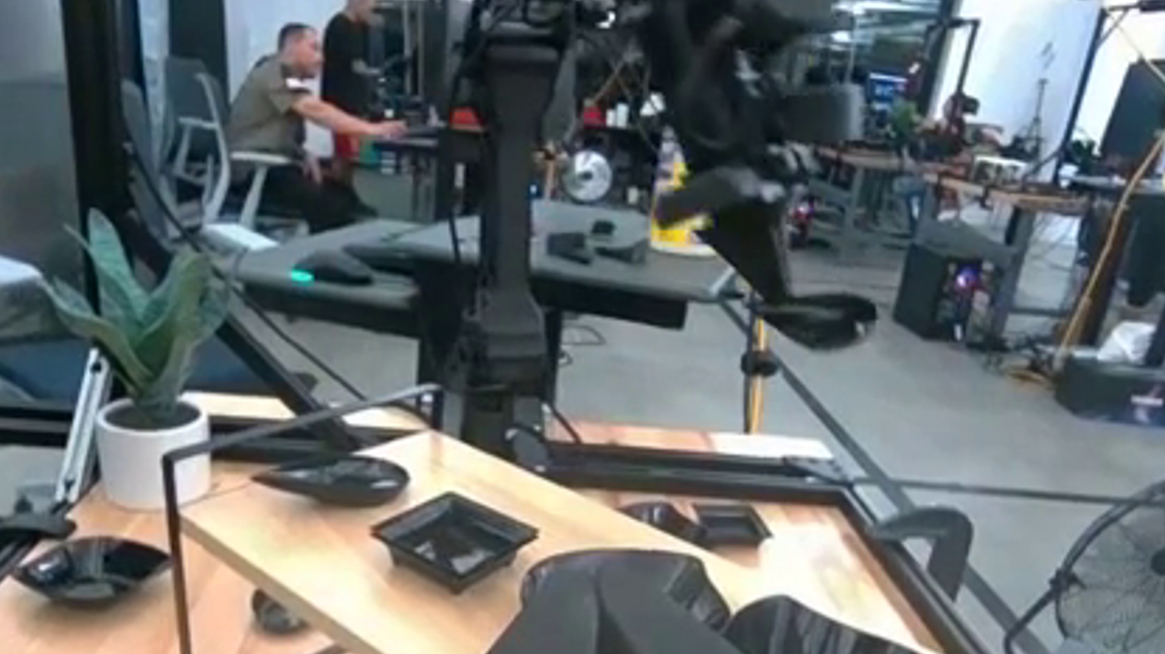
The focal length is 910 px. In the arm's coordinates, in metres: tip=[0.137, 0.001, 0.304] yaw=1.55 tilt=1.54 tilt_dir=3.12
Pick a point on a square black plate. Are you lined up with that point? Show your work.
Square black plate: pixel (450, 540)
Spot straight below the gripper: below the image
Gap right in the image: about -0.024 m
Gap up in the image: about 0.311 m
Image right, in the arm's axes = (cos(yaw), sin(yaw)) = (cos(1.55), sin(1.55)) = (0.021, 1.000)
Image up, in the arm's axes = (-sin(yaw), cos(yaw)) = (-1.000, 0.021)
Move = gap right * image right + gap up * image up = -0.024 * (0.021, 1.000) + 0.311 * (-1.000, 0.021) = (-0.312, -0.017) m
Goal = tip + move = (0.137, 0.001) + (-0.312, -0.017) = (-0.175, -0.016) m
Length of the move = sqrt((-0.312)^2 + (-0.017)^2) = 0.312 m
Lined up (within 0.02 m)? 0.312 >= 0.02, so no
